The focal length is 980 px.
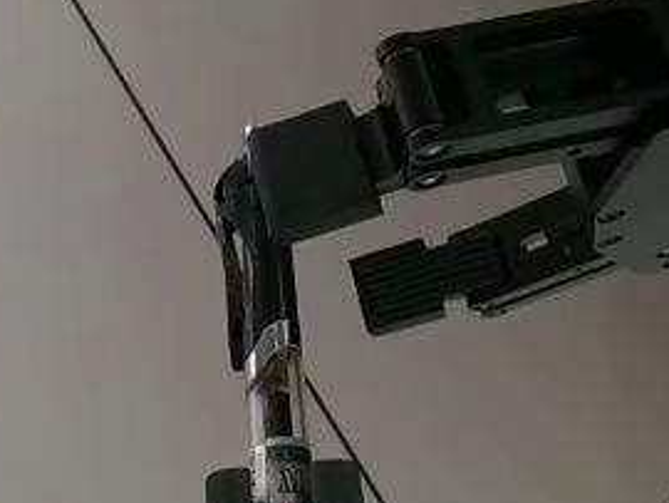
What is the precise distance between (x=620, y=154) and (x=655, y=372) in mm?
646

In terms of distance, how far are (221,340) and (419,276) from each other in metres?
0.378

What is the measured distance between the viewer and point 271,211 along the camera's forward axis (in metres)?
0.155

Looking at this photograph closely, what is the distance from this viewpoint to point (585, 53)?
0.496 feet

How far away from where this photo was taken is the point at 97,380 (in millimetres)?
532

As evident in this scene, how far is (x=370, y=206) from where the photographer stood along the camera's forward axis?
6.07 inches

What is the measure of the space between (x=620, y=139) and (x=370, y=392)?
479 millimetres

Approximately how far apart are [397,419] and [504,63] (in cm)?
50.1

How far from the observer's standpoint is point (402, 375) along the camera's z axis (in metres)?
0.644

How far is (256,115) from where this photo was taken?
641 mm

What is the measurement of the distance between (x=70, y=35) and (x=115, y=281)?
0.157m

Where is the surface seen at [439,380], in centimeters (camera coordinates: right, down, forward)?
(6.7, 8.3, 65.9)

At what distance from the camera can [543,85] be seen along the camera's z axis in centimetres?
15.0

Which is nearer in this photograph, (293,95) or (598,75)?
(598,75)

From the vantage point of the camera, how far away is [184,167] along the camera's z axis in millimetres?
601

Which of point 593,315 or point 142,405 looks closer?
point 142,405

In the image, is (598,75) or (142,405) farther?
(142,405)

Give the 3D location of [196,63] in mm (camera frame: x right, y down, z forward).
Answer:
(-90, -123, 627)

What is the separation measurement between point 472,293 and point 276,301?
0.197 feet

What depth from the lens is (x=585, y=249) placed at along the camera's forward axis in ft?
0.715

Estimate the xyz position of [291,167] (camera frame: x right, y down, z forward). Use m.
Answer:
(-0.007, -0.014, 0.155)

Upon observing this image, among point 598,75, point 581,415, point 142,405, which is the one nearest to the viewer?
point 598,75

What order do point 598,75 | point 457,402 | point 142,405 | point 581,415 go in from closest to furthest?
point 598,75
point 142,405
point 457,402
point 581,415
